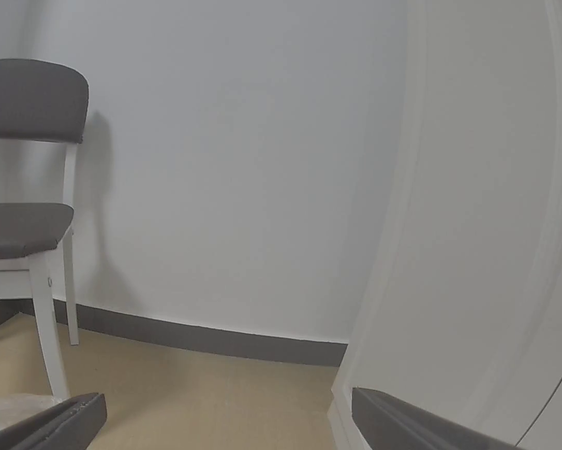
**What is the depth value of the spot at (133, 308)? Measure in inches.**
27.6 inches.

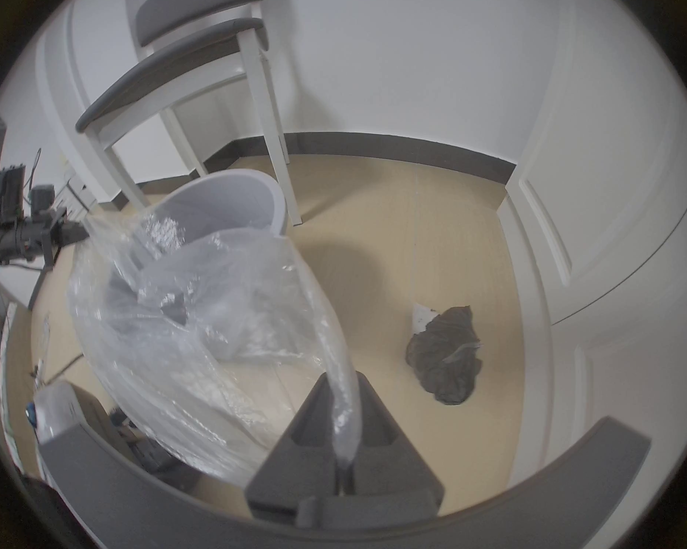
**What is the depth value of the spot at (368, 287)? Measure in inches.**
14.7 inches.

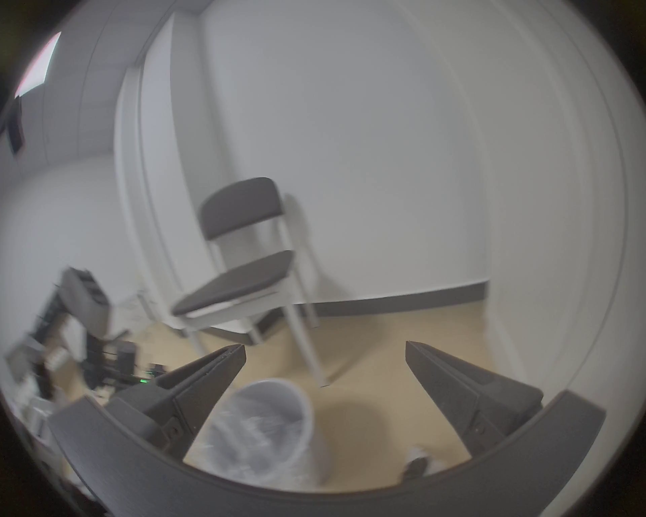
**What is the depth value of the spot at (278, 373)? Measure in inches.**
24.7 inches.

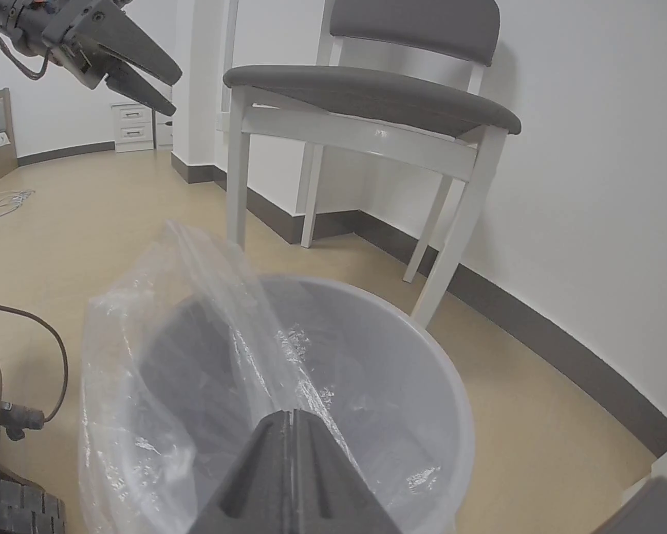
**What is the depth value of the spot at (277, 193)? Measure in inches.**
33.1 inches.

